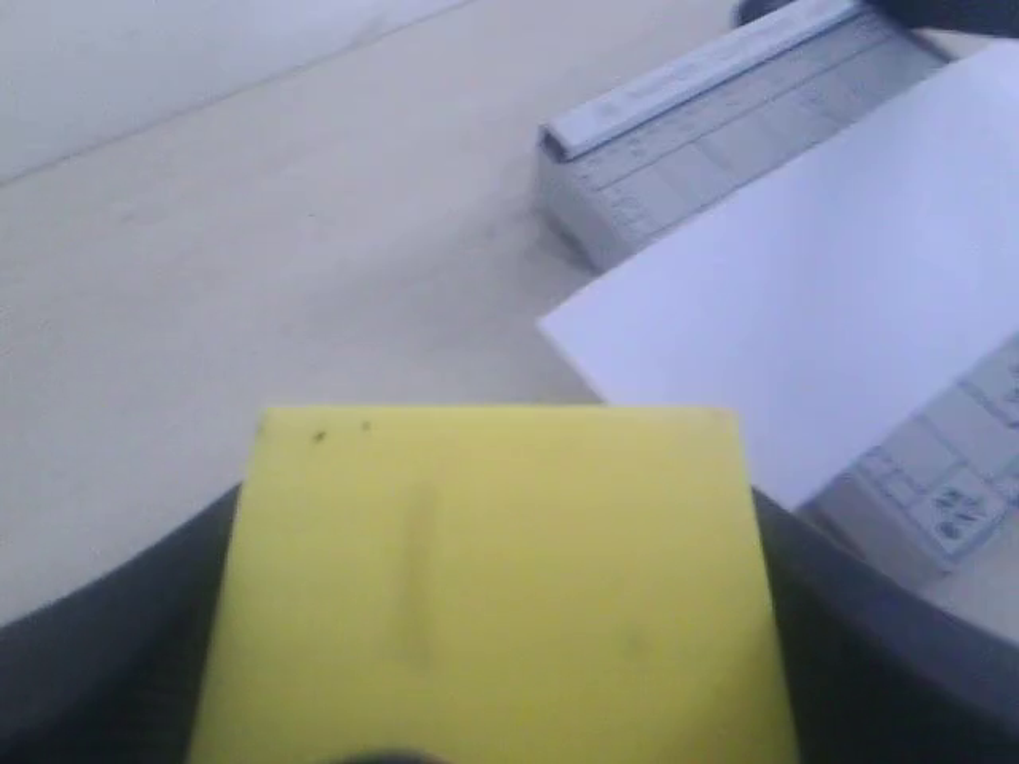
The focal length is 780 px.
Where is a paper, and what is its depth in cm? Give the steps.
Pixel: (830, 298)
Edges: (772, 174), (923, 404)
Apparent size = sqrt((923 - 772)**2 + (404 - 174)**2) = 275 px
Actual size ~ 10.6 cm
Depth = focal length * actual size / apparent size = 780 * 10.6 / 275 = 30.1 cm
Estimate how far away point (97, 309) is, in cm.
33.2
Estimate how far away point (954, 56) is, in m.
0.352
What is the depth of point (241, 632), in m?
0.088
